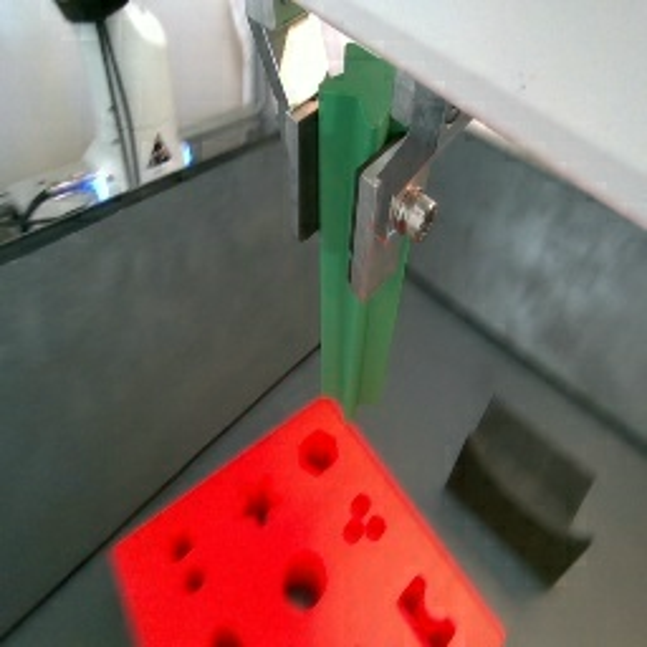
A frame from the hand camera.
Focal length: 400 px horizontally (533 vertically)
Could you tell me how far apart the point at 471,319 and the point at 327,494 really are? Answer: About 35.1 centimeters.
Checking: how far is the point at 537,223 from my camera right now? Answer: About 58.4 centimeters.
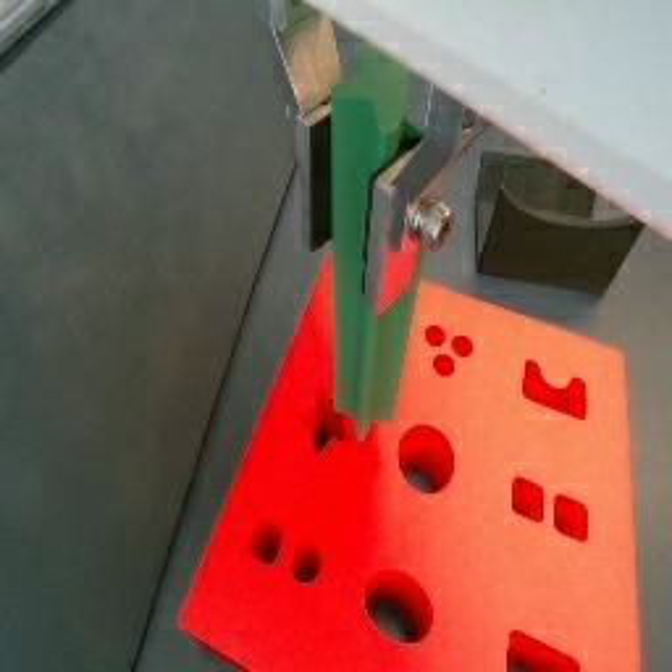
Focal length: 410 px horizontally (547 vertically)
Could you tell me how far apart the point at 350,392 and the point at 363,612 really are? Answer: About 9.2 centimeters.
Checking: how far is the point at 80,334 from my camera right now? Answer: About 26.2 centimeters.
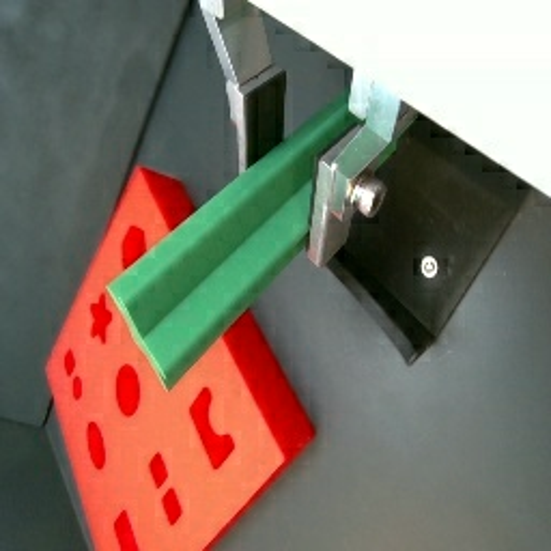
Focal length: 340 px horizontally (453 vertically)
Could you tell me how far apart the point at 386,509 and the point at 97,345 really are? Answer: About 28.0 centimeters.
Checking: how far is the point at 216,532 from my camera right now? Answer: About 24.6 centimeters.
